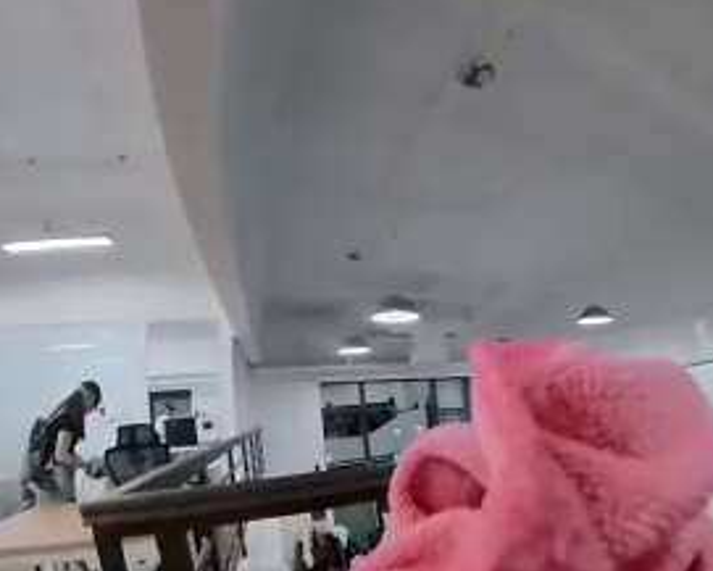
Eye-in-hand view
Input: Does the spot at pixel (388,417) or the spot at pixel (356,251) sit farther from the camera?
Output: The spot at pixel (388,417).
Input: Does the spot at pixel (377,90) or the spot at pixel (495,230) sit farther from the camera?
Output: The spot at pixel (495,230).
Input: Does the spot at pixel (393,364) or the spot at pixel (395,59) sit farther from the camera?
Output: The spot at pixel (393,364).
Input: The spot at pixel (606,98) — depth in feet? Round it.
Output: Approx. 9 feet.
Input: In three-dimensional space, how far apart are the spot at pixel (388,417) and the spot at pixel (495,230) in feet? Round it.
Output: Approx. 12 feet.
